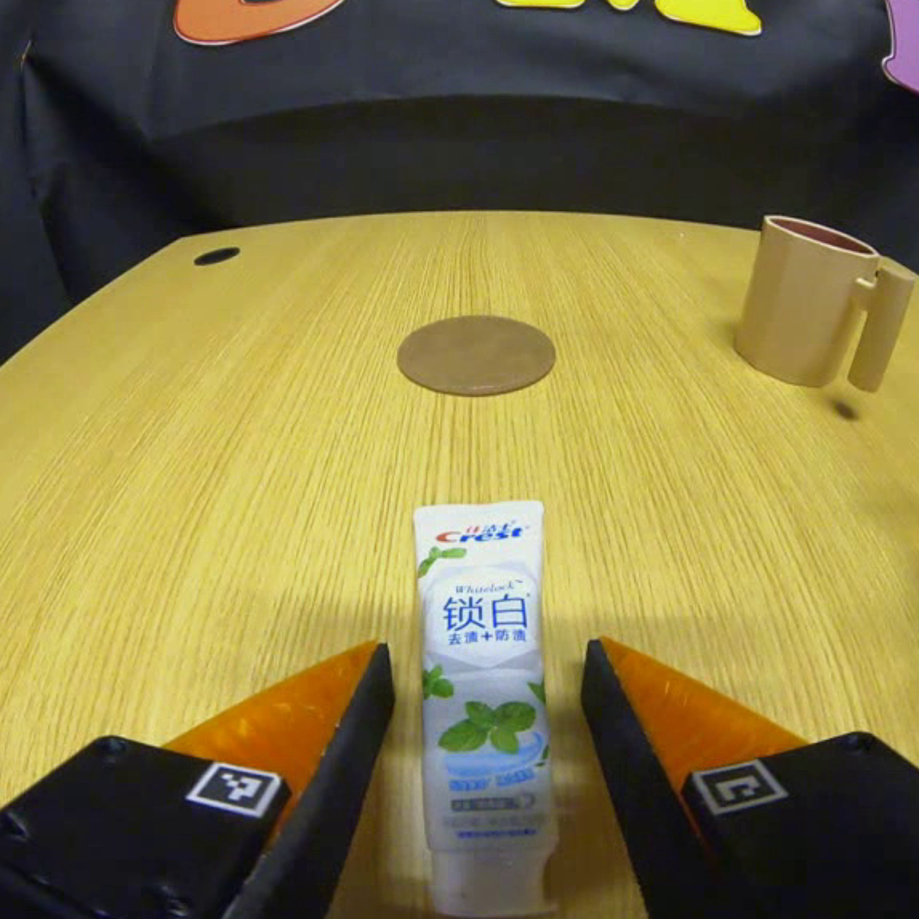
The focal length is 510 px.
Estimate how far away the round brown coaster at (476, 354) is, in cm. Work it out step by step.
Physical span ≈ 9.3 cm
Edges: (397, 355), (556, 355)
Span in pixels = 556 - 397 = 159 px
Depth = focal length · physical span / span in pixels = 510 · 9.3 / 159 = 29.8 cm
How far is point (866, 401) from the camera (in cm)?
26.9
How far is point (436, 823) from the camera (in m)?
0.10
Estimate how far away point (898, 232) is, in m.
0.56
